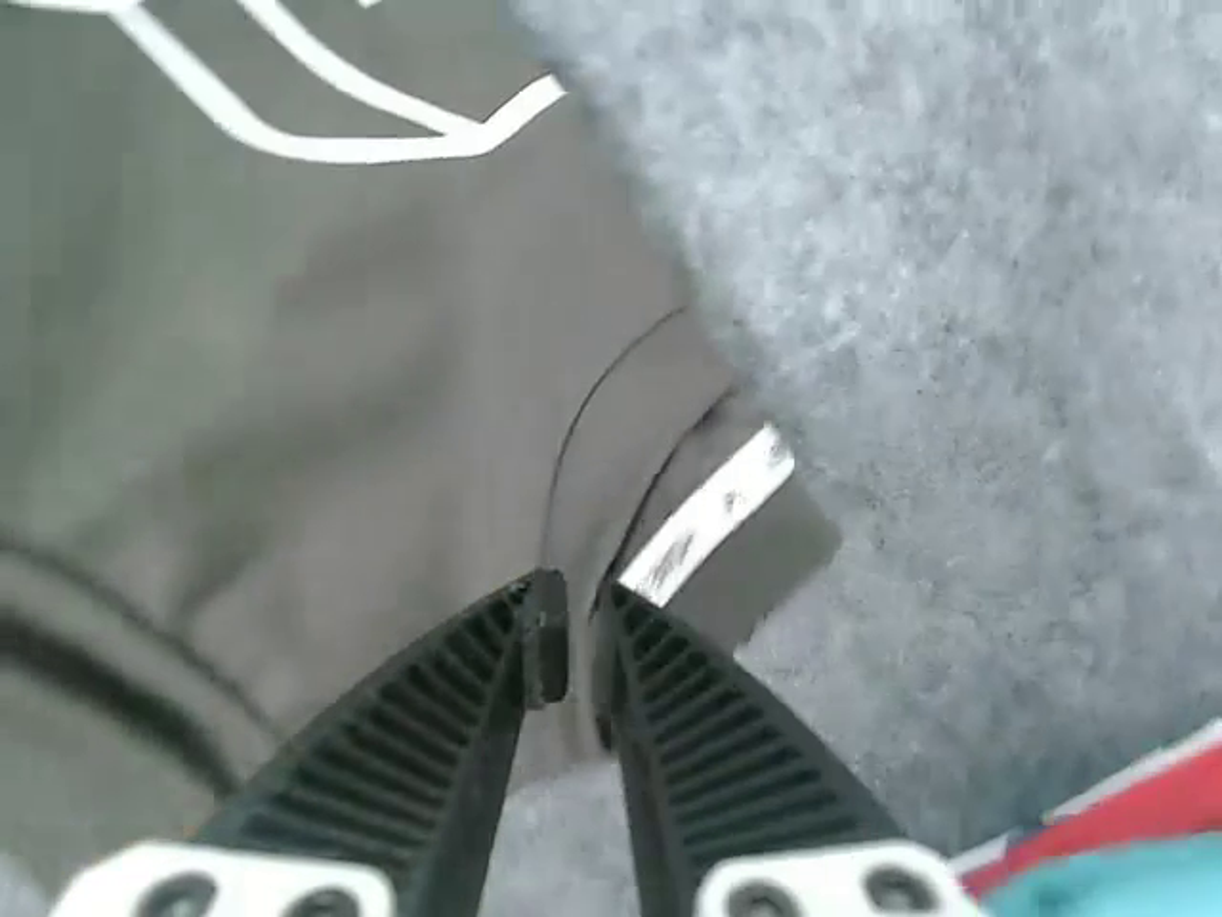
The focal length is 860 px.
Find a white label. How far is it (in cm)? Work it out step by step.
Position in the image: (707, 507)
Opposite edges: (688, 497), (728, 535)
Apparent size = √((728 - 688)² + (535 - 497)²) = 55 px
Real size ≈ 1.2 cm
Depth = focal length · real size / apparent size = 860 · 1.2 / 55 = 18.8 cm
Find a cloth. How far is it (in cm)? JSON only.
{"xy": [327, 383], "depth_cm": 18.7}
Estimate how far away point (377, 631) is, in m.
0.199
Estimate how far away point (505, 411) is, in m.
0.193
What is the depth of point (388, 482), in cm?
19.3
